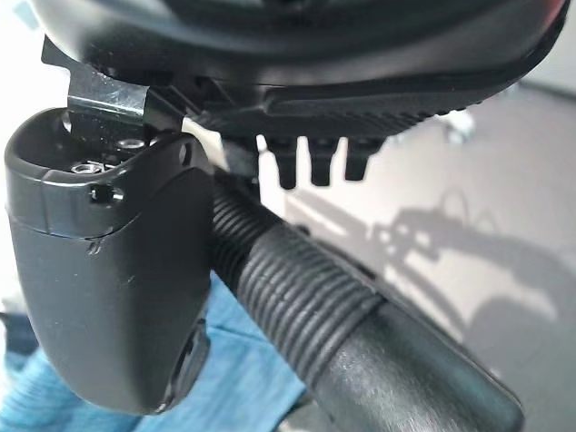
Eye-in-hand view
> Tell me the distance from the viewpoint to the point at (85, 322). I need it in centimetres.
Roughly 6.3 cm.
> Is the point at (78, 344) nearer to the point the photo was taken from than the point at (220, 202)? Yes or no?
Yes.
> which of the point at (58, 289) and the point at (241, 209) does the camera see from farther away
The point at (241, 209).
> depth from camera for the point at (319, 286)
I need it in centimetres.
Roughly 6.3 cm.
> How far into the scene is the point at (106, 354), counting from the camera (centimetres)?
Roughly 6.6 cm.
